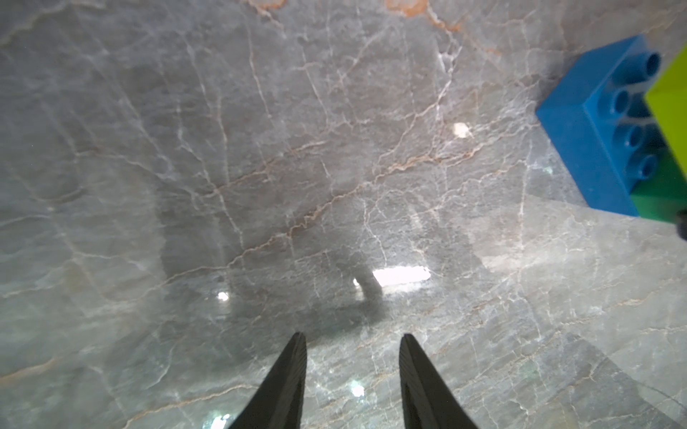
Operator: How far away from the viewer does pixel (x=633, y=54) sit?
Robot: 88 mm.
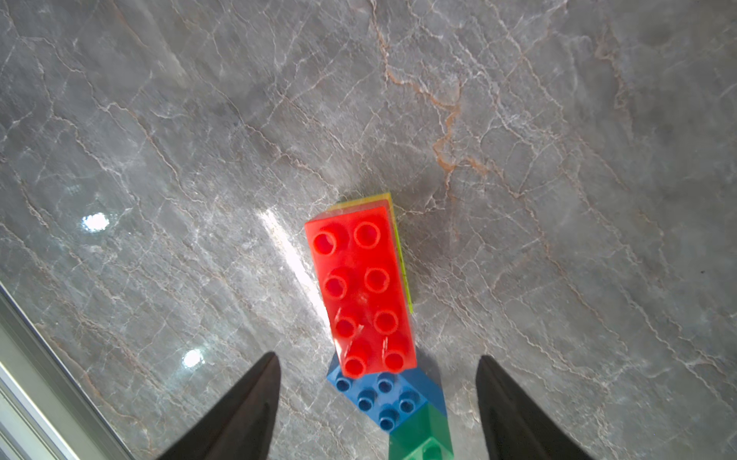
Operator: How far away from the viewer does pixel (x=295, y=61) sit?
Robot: 131 mm.
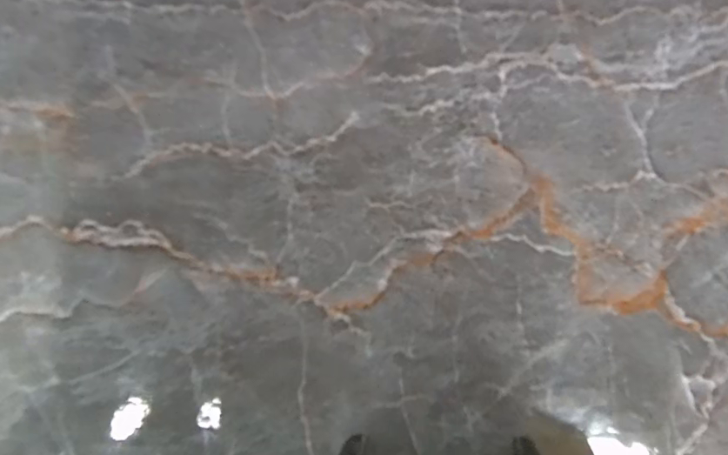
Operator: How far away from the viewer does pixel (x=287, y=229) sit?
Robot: 91 mm.
